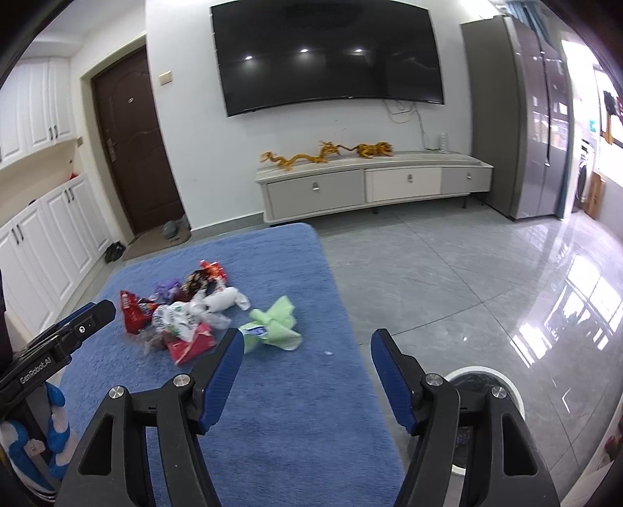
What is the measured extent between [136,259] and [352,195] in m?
1.803

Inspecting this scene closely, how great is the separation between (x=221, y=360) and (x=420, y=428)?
80 millimetres

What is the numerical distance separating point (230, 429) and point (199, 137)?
1622mm

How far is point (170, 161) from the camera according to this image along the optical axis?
1.332m

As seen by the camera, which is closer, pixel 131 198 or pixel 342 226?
pixel 342 226

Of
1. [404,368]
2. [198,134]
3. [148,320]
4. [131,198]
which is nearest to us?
[404,368]

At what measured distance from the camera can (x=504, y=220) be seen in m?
1.394

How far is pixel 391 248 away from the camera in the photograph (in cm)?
126.8

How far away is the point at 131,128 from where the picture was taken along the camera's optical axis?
150.7 cm

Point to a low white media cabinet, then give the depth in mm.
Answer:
(370, 183), 1388 mm

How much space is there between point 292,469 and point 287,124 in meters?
1.632

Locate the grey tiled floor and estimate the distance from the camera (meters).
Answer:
(467,281), 0.975 meters

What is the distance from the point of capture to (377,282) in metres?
1.066

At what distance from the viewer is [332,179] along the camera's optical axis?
52.43 inches

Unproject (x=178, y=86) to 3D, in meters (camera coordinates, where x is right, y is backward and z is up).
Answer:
(-0.832, -1.027, 1.191)

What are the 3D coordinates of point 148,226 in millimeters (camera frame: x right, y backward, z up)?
(-1697, -2129, 479)

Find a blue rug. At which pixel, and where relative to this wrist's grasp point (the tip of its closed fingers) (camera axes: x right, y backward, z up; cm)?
[280,390], offset (-3.2, -12.0, -10.0)

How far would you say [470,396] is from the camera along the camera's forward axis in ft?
0.217

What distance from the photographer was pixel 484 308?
82.8 centimetres

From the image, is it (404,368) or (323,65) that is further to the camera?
(323,65)

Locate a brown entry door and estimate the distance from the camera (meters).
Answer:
[132, 144], 1.607 meters

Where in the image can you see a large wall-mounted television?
(331,55)
